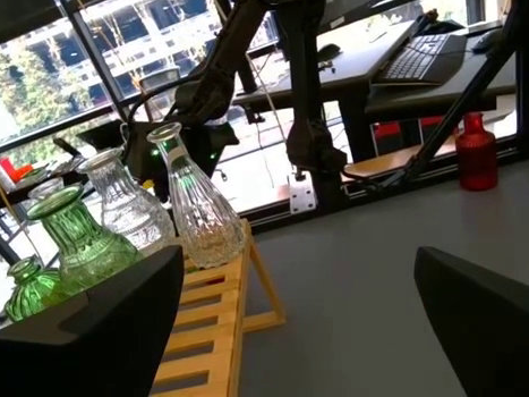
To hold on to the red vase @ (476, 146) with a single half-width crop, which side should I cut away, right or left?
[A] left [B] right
[A] left
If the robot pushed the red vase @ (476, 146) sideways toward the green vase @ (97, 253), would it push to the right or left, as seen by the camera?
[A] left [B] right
[A] left
